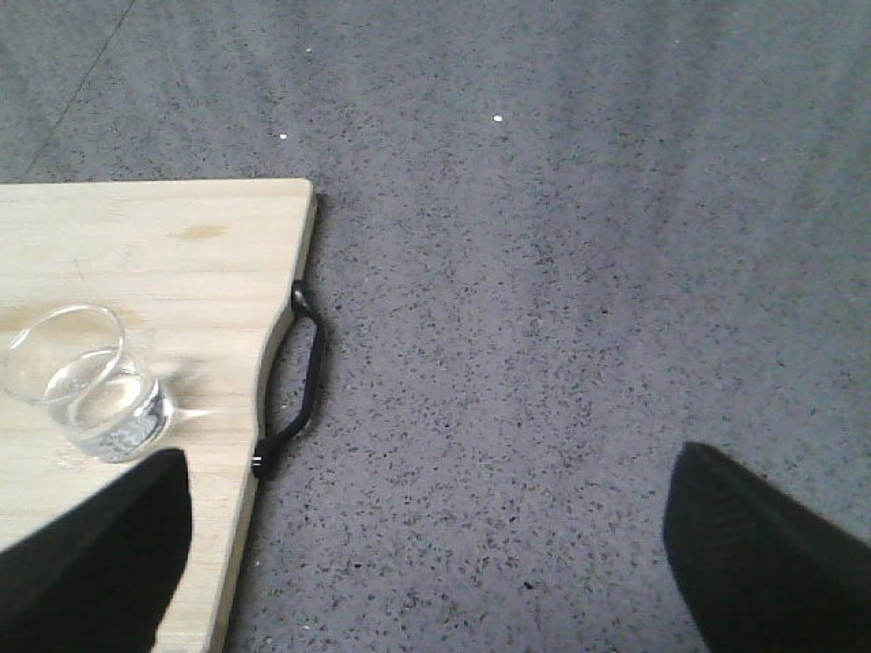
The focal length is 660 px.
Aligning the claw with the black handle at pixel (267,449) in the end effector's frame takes 8 centimetres left and 10 centimetres down.
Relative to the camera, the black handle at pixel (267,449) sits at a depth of 31 centimetres.
